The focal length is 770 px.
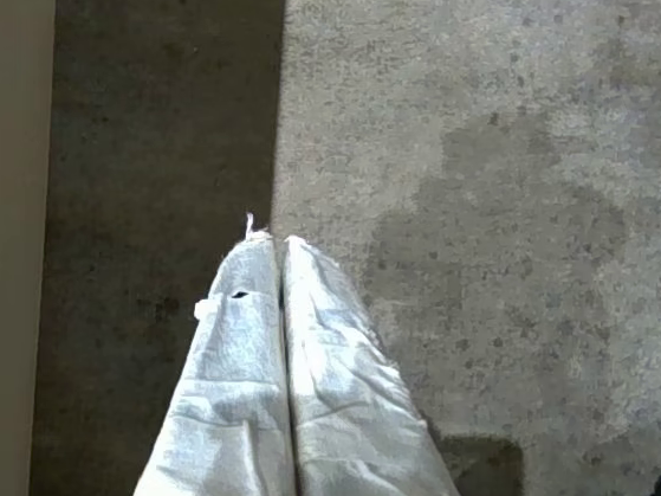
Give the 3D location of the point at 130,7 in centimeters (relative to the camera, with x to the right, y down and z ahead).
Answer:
(-14.5, -17.3, 55.0)

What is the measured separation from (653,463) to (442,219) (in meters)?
0.238

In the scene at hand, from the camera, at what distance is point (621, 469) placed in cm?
59.6

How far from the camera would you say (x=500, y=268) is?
0.585 metres

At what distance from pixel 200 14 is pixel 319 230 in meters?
0.177

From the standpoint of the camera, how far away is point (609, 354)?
59.5 centimetres

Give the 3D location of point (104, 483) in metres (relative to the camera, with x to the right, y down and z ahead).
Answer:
(-0.168, 0.176, 0.545)

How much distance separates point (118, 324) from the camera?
54.7 cm

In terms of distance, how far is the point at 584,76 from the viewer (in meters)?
0.593

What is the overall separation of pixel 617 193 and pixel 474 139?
11.0 cm

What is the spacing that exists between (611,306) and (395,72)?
0.756ft

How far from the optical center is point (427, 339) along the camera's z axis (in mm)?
578

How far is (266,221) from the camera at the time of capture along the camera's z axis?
55.9 cm

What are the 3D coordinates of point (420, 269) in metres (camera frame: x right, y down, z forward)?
(0.062, 0.017, 0.577)

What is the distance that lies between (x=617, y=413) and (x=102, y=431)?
1.245 feet

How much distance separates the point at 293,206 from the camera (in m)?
0.565

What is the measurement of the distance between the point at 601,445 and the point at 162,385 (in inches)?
12.82

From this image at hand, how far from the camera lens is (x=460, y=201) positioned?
1.907 ft
